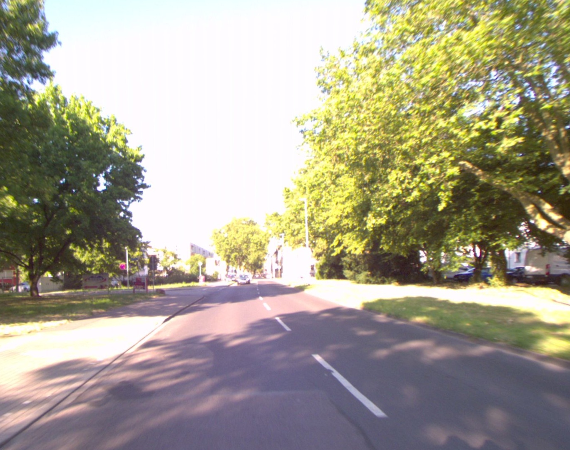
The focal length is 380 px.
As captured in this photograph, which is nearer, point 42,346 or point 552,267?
point 42,346

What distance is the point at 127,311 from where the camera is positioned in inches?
596

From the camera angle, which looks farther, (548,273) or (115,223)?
(548,273)

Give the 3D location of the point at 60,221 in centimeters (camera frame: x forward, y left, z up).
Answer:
(1859, 1176, 27)

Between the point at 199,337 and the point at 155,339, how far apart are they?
1.18 metres

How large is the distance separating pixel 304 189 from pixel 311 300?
2950 centimetres

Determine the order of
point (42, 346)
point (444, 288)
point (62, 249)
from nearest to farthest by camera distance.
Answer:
point (42, 346), point (62, 249), point (444, 288)

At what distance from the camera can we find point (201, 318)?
13.8 meters

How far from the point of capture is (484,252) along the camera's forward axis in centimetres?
3190

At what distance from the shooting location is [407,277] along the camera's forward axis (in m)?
38.4

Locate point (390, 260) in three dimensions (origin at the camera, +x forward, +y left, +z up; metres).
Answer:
(38.30, -9.53, -3.63)

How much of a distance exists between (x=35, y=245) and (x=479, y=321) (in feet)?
74.0

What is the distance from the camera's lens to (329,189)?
39740 mm

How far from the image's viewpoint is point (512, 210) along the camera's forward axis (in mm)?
22863

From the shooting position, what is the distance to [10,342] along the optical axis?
27.1ft

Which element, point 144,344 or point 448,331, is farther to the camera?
point 448,331

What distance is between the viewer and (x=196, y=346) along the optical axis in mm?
8435

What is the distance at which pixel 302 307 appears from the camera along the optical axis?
16.5m

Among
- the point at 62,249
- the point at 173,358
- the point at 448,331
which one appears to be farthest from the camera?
the point at 62,249

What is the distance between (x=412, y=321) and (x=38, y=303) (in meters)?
17.7

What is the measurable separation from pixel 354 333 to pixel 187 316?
756 cm

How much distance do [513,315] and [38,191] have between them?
49.8 feet

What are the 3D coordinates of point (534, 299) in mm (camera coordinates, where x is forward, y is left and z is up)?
(17495, -10060, -3241)
